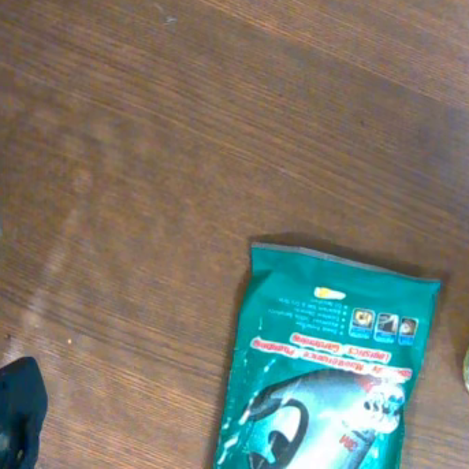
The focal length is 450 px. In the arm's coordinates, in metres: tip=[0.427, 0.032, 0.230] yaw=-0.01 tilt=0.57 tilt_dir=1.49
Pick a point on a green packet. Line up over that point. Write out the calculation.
Green packet: pixel (337, 313)
Going straight down, the gripper lands at: (249, 304)
Error right in the picture ~ 0.061 m
Error up in the picture ~ -0.005 m
Picture right, in the arm's axes = (cos(yaw), sin(yaw)) = (cos(-0.01), sin(-0.01)) = (1.000, -0.010)
Picture up, in the arm's axes = (-sin(yaw), cos(yaw)) = (0.010, 1.000)
Move = error right * picture right + error up * picture up = 0.061 * (1.000, -0.010) + (-0.005) * (0.010, 1.000) = (0.061, -0.006) m
New position = tip + move = (0.427, 0.032) + (0.061, -0.006) = (0.488, 0.026) m
Distance to move = sqrt(0.061**2 + (-0.006)**2) = 0.061 m
Already lined up (within 0.02 m)? 0.061 >= 0.02, so no
